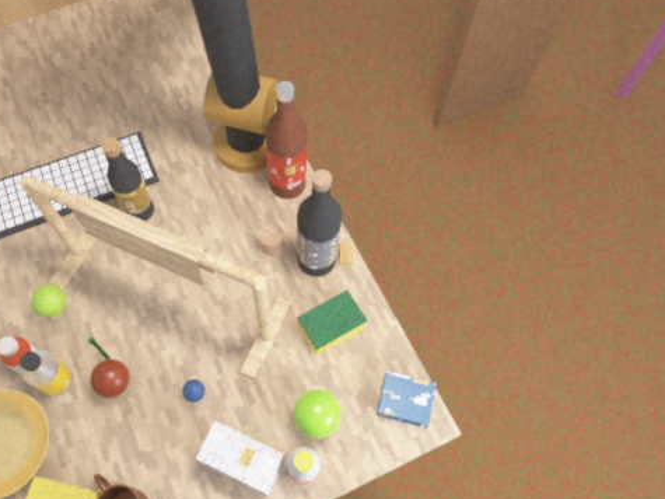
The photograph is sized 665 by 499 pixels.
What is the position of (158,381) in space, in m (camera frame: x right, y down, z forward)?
(-0.311, 0.236, 1.135)

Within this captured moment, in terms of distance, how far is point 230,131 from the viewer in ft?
4.107

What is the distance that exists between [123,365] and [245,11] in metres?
0.621

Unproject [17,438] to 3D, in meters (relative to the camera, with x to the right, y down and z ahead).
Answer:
(-0.541, 0.323, 1.077)

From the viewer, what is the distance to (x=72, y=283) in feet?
3.954

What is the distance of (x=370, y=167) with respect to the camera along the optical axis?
7.827 feet

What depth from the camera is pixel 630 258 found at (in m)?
2.278

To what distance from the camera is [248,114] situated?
1.173 metres

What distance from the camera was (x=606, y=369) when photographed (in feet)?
6.905

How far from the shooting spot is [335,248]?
1161 mm

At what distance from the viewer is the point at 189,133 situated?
1364 mm

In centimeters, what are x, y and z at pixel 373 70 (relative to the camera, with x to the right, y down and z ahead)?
(16.0, -71.6, 258.1)

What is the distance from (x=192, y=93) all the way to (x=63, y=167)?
0.323 meters

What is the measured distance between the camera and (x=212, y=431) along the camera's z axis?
102.2cm
